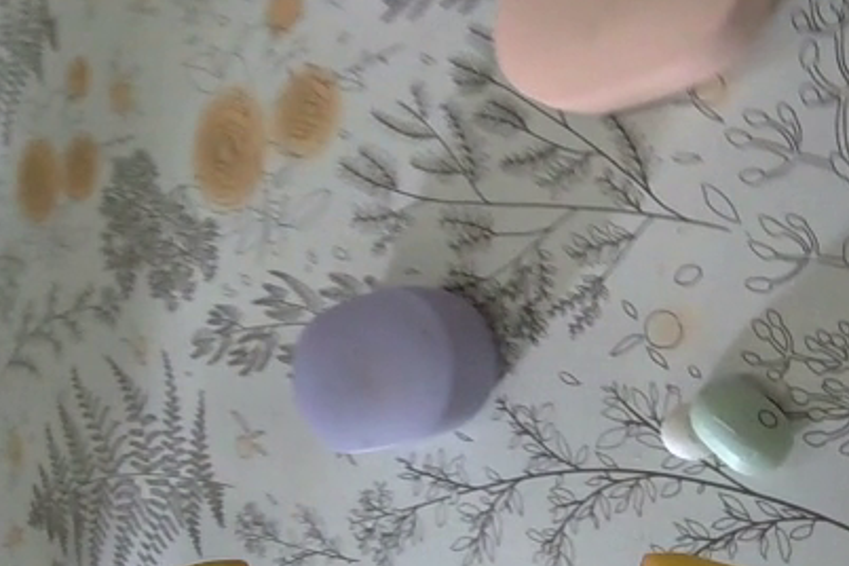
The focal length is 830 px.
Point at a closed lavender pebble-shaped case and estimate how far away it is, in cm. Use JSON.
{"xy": [393, 372], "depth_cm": 20.6}
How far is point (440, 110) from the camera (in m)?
0.231
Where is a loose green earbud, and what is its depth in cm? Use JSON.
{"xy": [742, 423], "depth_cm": 16.4}
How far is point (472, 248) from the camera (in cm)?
22.4
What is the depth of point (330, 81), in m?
0.260
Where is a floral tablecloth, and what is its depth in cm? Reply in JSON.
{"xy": [74, 309], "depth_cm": 36.3}
